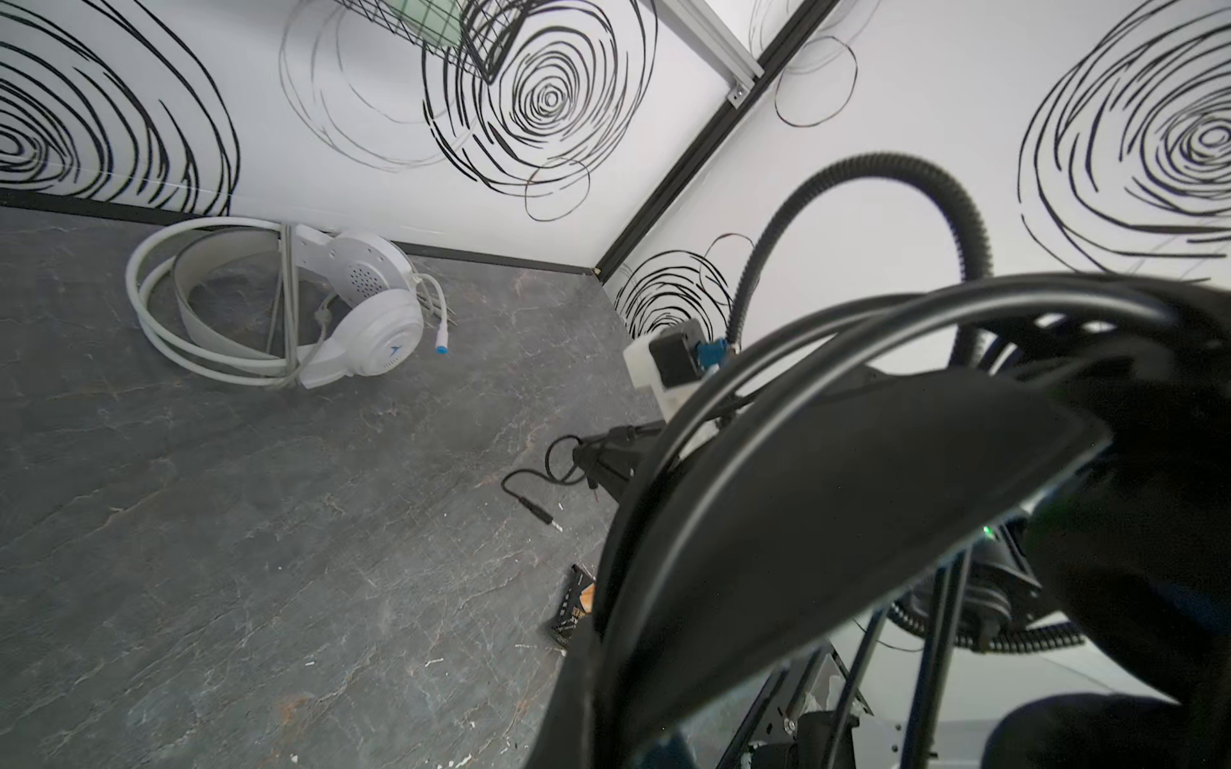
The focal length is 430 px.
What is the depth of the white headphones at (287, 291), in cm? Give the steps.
Physical span ≈ 15.8 cm
Edge pixels: (279, 386), (294, 225)
Span in pixels = √((294 - 279)² + (386 - 225)²) = 162 px
Depth = focal length × physical span / span in pixels = 430 × 15.8 / 162 = 41.9 cm
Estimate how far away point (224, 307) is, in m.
0.413
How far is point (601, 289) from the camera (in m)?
0.873
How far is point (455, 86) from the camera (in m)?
0.501
